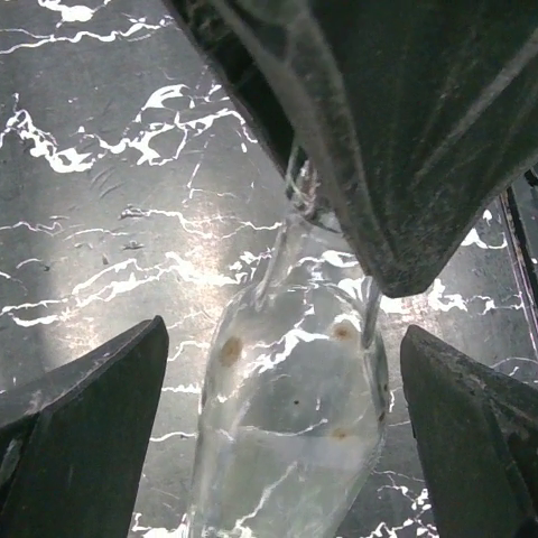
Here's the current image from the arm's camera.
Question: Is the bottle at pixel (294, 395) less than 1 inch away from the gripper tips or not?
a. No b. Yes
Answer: a

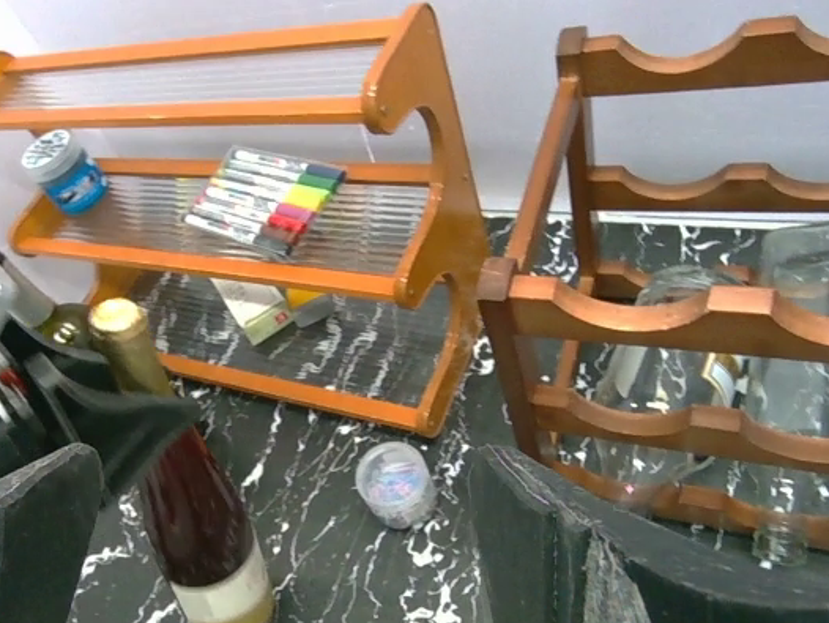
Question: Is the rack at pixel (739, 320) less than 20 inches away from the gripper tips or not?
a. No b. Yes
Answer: b

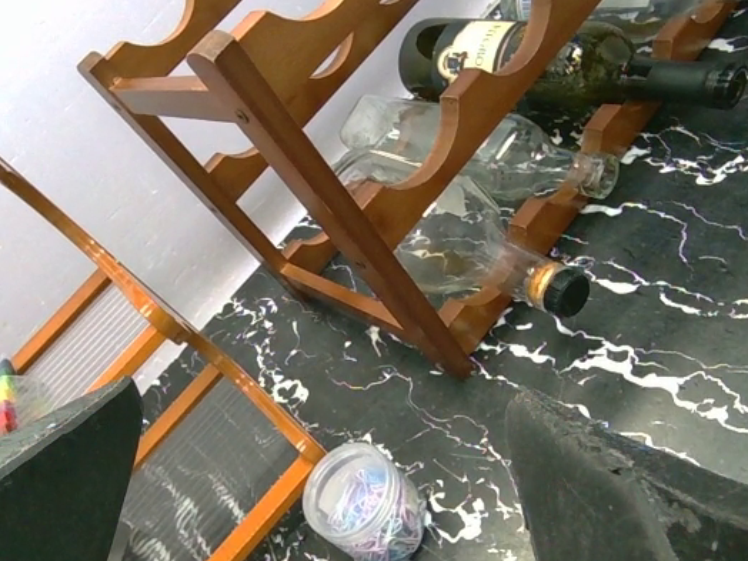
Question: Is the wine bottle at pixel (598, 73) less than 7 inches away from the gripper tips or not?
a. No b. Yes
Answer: a

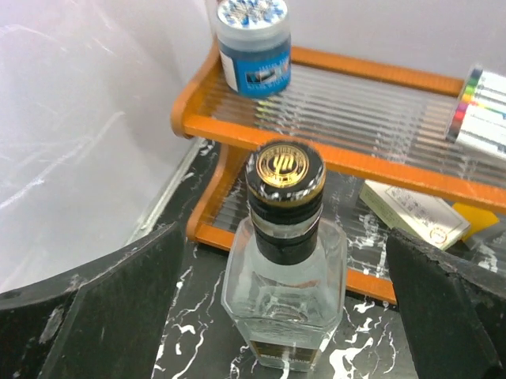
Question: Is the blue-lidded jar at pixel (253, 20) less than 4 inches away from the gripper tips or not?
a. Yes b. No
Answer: b

